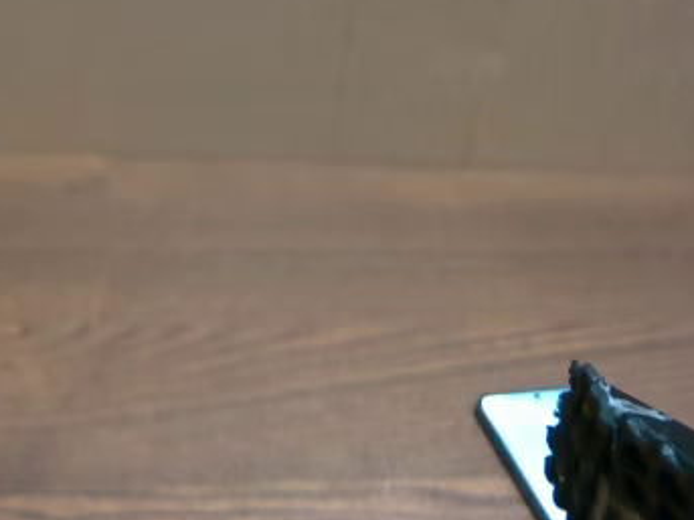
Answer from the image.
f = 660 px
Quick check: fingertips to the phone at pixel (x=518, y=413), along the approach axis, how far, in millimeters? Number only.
198

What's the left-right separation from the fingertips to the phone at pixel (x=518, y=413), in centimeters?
14.9 right

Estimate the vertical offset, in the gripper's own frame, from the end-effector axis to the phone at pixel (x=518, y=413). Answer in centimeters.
20.8 down

